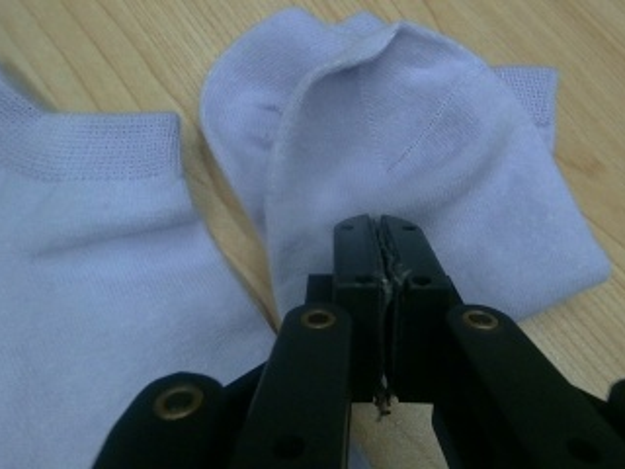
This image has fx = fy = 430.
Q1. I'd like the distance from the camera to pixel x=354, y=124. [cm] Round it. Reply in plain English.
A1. In camera coordinates, pixel x=354, y=124 has a depth of 10 cm.

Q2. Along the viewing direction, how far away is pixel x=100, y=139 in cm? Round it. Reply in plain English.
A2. Pixel x=100, y=139 sits 10 cm from the camera.

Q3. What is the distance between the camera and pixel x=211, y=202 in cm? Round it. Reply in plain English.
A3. Measured from the camera, pixel x=211, y=202 is 12 cm away.

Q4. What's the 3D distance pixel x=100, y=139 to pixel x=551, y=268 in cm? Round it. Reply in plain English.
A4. The segment joining pixel x=100, y=139 and pixel x=551, y=268 has a length of 11 cm.

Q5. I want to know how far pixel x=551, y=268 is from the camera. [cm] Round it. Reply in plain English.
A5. The camera sees pixel x=551, y=268 at a depth of 10 cm.

